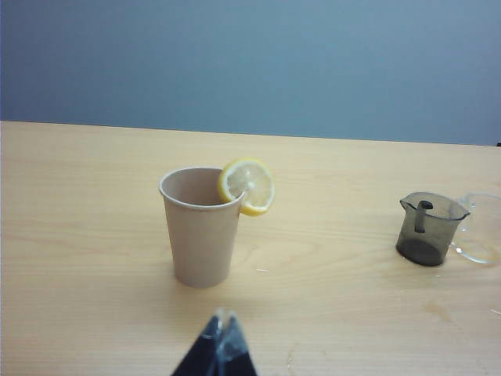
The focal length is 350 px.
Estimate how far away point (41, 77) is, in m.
0.658
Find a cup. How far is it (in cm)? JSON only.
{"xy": [202, 222], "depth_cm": 28.5}
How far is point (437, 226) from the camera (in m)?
0.358
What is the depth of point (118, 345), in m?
0.270
